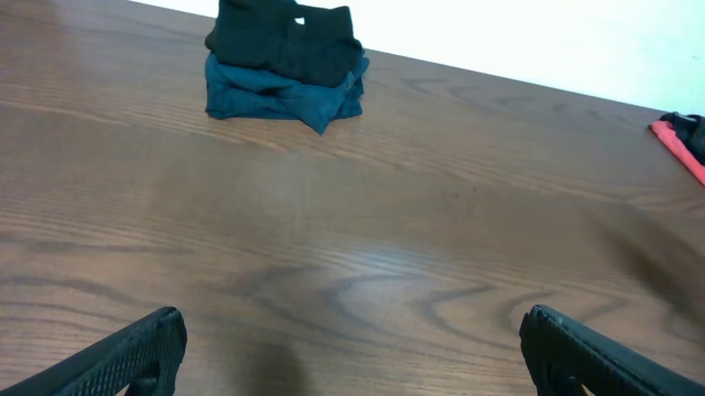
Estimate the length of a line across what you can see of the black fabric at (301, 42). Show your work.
Actual size ≈ 22.6 cm
Edges: (210, 33), (362, 49)
Apparent size = √((362 - 210)² + (49 - 33)²) = 153 px
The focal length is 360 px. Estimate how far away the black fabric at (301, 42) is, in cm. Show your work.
Depth = focal length × actual size / apparent size = 360 × 22.6 / 153 = 53.2 cm
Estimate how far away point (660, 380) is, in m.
0.057
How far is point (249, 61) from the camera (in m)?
0.495
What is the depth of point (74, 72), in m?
0.536
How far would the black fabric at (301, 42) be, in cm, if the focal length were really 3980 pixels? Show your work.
Depth = focal length × actual size / apparent size = 3980 × 22.6 / 153 = 587.9 cm
